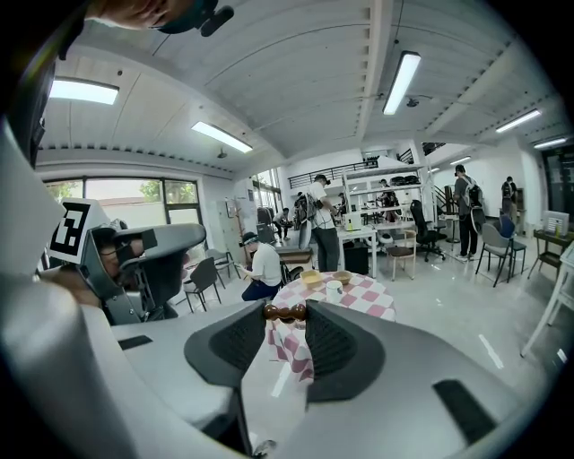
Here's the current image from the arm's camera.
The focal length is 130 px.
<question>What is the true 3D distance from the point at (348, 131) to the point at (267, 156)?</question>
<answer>2.11 metres.</answer>
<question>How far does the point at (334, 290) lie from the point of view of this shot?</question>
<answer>0.54 metres.</answer>
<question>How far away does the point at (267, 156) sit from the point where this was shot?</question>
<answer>3.35 metres.</answer>
